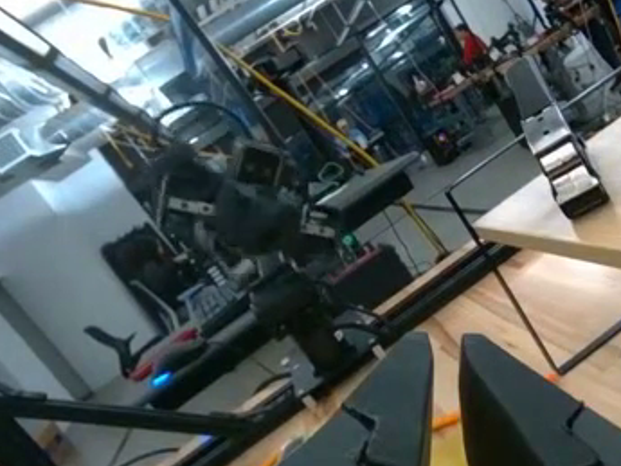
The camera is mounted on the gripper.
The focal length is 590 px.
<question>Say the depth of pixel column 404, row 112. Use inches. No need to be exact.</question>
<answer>194 in</answer>
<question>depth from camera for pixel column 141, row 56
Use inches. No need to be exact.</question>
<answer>191 in</answer>
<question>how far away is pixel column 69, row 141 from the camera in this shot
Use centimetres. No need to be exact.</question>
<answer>503 cm</answer>
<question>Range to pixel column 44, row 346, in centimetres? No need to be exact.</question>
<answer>497 cm</answer>
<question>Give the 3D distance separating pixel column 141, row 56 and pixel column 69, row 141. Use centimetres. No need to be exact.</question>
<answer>91 cm</answer>
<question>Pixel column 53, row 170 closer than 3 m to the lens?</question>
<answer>nope</answer>
